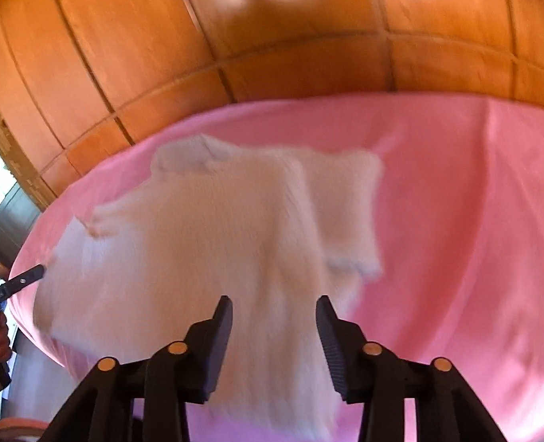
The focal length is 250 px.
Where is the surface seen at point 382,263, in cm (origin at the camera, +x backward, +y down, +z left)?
(-19.2, 3.5, -9.5)

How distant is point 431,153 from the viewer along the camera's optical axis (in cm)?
26.9

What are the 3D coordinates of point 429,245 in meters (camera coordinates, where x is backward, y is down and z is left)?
(-0.188, 0.019, -0.144)

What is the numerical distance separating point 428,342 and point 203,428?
18.4 centimetres

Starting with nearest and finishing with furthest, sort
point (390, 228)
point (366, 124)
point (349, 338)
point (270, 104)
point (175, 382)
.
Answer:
point (175, 382) < point (349, 338) < point (390, 228) < point (366, 124) < point (270, 104)

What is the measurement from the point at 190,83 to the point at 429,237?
0.59 m

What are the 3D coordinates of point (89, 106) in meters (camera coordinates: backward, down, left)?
(-0.529, -0.367, 0.550)

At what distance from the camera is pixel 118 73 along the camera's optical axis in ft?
1.53

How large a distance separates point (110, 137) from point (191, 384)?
813 millimetres

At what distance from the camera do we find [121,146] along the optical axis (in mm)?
650

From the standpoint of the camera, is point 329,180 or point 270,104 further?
point 270,104

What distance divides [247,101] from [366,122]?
0.31 metres

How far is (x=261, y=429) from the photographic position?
123 millimetres

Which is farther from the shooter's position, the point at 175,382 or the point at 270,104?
the point at 270,104

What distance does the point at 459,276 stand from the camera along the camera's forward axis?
6.27 inches

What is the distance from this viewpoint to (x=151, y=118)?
1.916 ft

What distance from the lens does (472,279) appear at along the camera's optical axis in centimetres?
15.3

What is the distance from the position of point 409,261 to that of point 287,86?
467 mm

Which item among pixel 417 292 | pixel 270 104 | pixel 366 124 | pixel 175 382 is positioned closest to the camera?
pixel 175 382

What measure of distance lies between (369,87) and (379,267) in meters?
0.45

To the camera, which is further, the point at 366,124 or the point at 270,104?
the point at 270,104

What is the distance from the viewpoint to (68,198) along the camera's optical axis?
610 mm

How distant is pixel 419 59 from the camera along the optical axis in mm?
363
